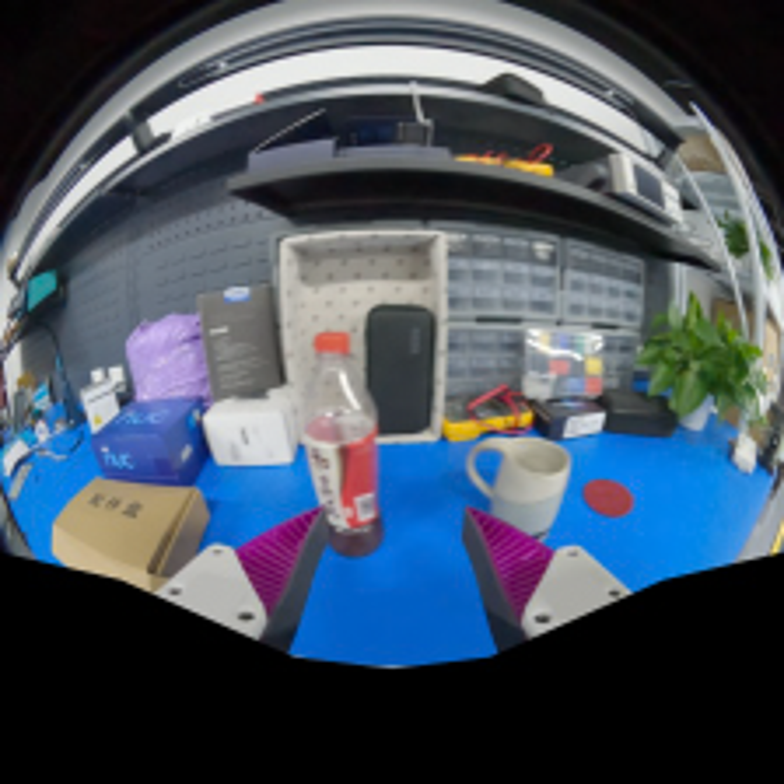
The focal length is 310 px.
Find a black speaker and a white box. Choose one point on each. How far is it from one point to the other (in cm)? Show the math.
Black speaker: at (400, 365), depth ≈ 47.3 cm
White box: at (250, 432), depth ≈ 43.7 cm
Difference across the image ≈ 25.6 cm
Depth difference = 47.3 - 43.7 = 3.6 cm
Total distance = √(difference across the image² + depth difference²) = √(25.6² + 3.6²) = 25.9 cm
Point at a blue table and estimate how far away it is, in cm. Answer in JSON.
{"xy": [404, 589], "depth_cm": 25.3}
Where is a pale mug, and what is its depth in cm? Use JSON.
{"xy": [526, 481], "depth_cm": 26.3}
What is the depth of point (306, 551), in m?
0.106
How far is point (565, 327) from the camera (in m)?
0.553
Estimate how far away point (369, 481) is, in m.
0.266
